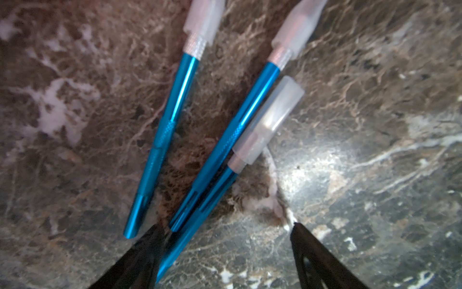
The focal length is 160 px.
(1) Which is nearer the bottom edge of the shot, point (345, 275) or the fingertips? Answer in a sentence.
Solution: Point (345, 275) is closer to the bottom edge than the fingertips.
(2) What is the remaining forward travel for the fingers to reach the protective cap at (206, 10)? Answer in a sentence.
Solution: The remaining forward travel before the fingers are even with the protective cap at (206, 10) is 16 millimetres.
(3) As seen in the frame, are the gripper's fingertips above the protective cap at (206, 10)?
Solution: No.
